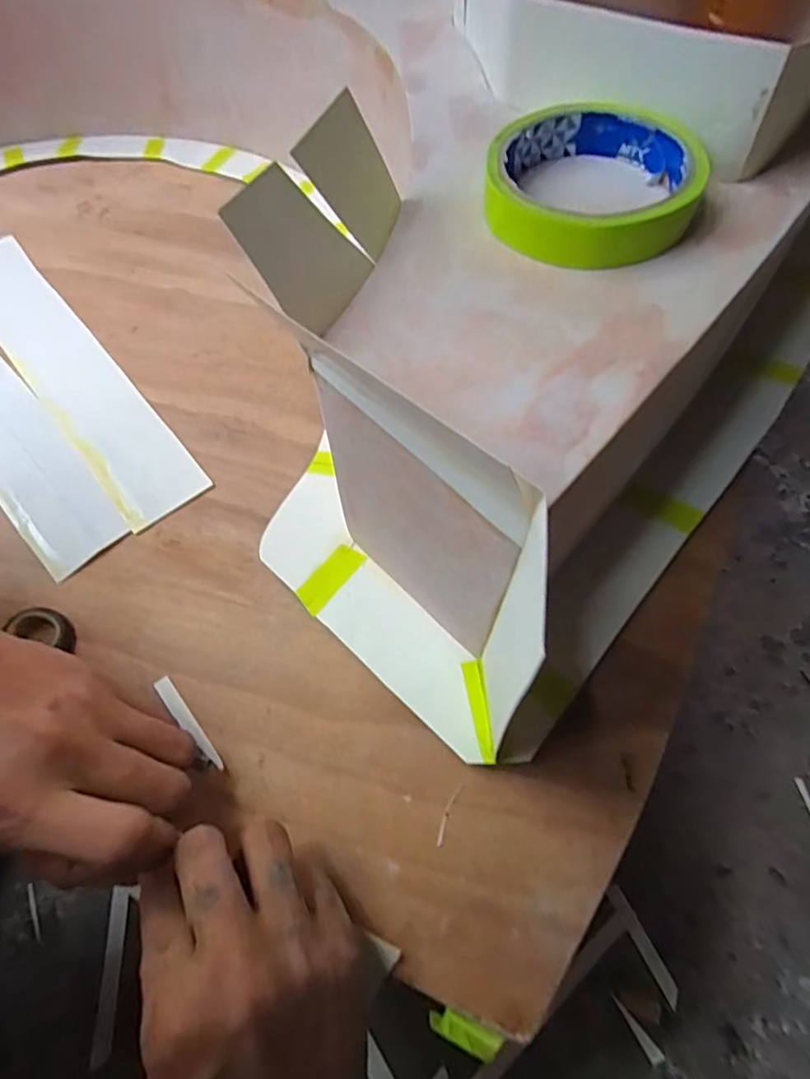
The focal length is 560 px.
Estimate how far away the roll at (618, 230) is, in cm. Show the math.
Opposite edges: (484, 180), (708, 180)
Physical size ≈ 9.4 cm
Apparent size = 708 - 484 = 224 px
Distance from the camera = focal length · physical size / apparent size = 560 · 9.4 / 224 = 23.5 cm
